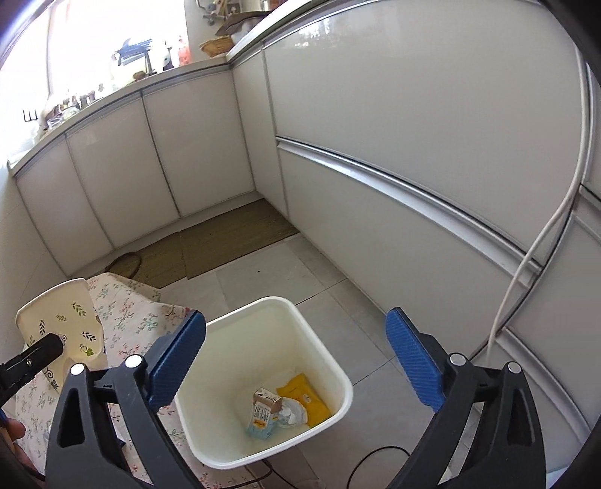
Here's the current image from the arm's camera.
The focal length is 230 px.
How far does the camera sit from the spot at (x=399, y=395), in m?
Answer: ~0.420 m
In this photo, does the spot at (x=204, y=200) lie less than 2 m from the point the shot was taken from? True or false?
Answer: true
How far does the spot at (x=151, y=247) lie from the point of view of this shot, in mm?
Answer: ~1019 mm
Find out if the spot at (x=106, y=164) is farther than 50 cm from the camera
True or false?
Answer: true
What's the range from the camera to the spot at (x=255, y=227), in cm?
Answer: ~102.9 cm
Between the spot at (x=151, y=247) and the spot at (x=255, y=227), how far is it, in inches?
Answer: ~22.1 in
